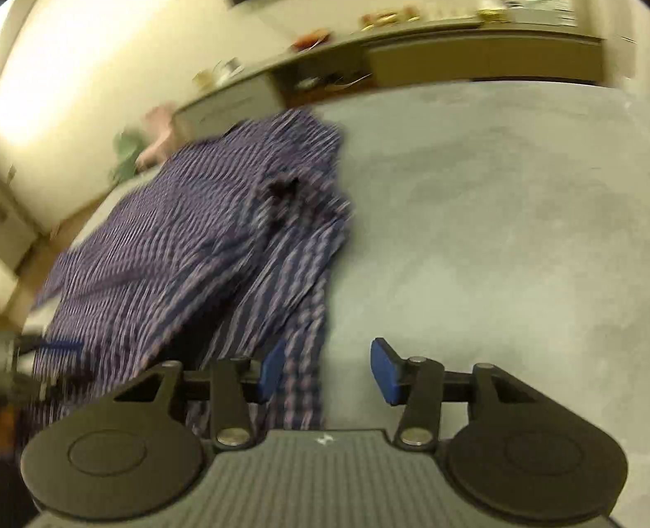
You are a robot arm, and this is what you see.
extra depth of pixel column 146, row 126 over pixel column 346, row 33 (m)	0.67
measured depth of pixel column 542, row 67 (m)	0.91
pixel column 250, row 100 distance to camera (m)	1.42
